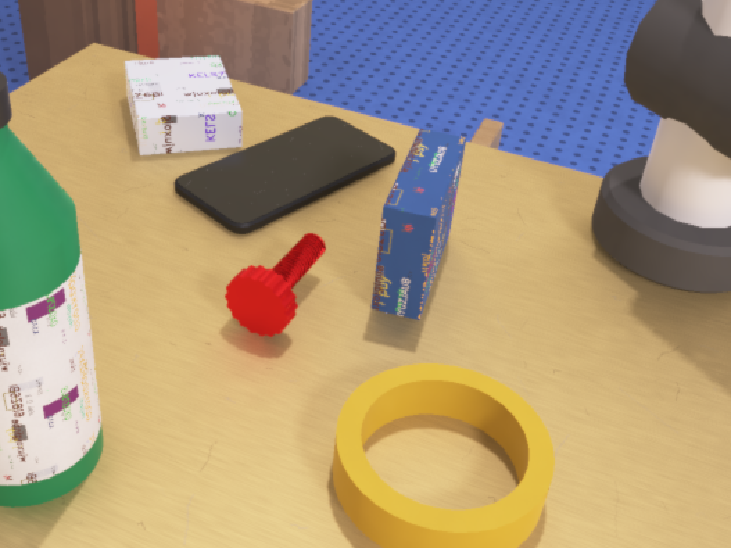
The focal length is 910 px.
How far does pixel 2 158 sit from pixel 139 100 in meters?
0.324

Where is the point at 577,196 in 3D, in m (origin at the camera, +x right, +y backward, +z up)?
(0.147, -0.633, 0.054)

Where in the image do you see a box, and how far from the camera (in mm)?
[182,106], 624 mm

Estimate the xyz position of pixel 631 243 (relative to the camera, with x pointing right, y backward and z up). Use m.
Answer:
(0.161, -0.556, 0.019)

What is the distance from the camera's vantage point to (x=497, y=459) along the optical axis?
1.441 feet

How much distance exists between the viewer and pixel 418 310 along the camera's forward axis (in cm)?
50.9

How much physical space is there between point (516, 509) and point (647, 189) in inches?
10.23

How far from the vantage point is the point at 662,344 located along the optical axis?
0.517 meters

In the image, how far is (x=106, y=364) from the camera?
1.525 feet

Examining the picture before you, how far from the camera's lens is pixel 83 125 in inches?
25.60

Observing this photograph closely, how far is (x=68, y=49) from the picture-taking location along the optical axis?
222.1cm

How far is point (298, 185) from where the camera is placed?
59.8 centimetres

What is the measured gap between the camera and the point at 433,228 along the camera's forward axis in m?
0.474
